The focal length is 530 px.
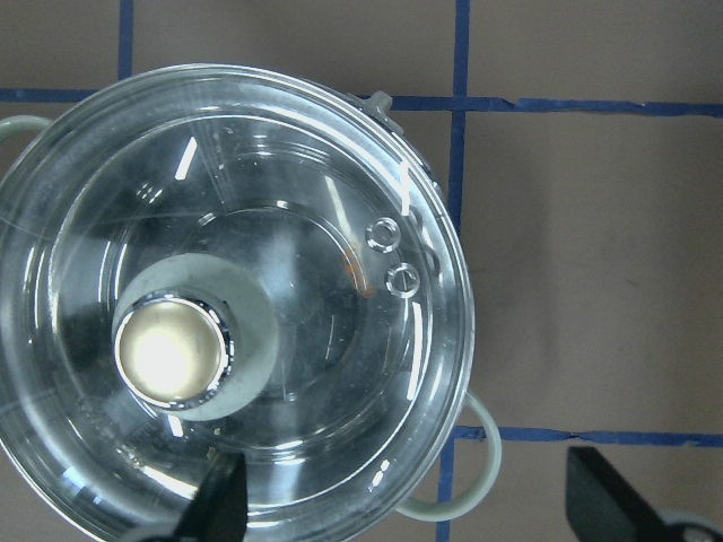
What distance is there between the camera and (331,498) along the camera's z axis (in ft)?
0.867

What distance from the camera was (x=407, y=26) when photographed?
0.369 meters

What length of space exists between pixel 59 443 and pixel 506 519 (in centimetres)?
30.2

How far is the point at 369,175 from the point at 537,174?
16.3 centimetres

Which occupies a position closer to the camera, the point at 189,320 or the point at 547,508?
the point at 189,320

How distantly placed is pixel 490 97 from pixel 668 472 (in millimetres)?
300

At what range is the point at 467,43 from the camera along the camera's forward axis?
0.368 m

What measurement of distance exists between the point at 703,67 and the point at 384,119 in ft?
0.853

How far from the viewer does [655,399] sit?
37.8 centimetres

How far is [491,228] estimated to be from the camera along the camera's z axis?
374 millimetres

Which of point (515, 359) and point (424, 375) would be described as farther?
point (515, 359)

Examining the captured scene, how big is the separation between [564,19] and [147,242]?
31.8 centimetres

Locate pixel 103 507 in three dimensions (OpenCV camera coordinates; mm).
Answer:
(-129, 118, 260)

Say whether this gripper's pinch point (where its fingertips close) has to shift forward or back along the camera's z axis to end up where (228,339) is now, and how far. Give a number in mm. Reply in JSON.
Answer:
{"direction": "forward", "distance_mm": 33}

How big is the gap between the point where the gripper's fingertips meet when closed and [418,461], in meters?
0.100

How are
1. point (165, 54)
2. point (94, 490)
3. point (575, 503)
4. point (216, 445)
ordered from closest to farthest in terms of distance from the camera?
1. point (575, 503)
2. point (94, 490)
3. point (216, 445)
4. point (165, 54)

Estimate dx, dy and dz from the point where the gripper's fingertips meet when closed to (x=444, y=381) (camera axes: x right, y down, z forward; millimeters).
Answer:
(27, -5, 93)

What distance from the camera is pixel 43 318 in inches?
10.60

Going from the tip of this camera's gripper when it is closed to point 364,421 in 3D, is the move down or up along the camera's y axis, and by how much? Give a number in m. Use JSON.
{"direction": "down", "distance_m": 0.031}

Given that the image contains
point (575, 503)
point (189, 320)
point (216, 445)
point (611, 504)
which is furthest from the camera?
point (216, 445)

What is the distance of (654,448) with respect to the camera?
380 millimetres

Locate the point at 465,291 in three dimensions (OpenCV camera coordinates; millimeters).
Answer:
(48, 10, 248)

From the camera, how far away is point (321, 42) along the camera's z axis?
371mm

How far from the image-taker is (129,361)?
0.188 m

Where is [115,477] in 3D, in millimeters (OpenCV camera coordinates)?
(-129, 107, 272)

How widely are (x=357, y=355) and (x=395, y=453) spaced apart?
0.088m
